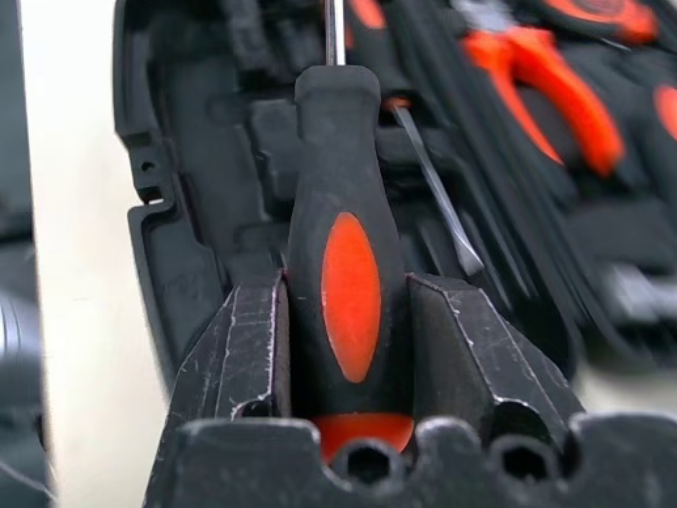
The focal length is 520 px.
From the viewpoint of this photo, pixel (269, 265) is 19.0 cm away.
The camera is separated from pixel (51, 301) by 19.0 cm.
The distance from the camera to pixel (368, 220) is 9.3 cm.
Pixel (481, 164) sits 21.6 cm from the camera.
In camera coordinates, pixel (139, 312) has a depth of 19.1 cm.
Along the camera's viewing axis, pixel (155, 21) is 24.8 cm out.
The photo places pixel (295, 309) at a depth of 8.7 cm.
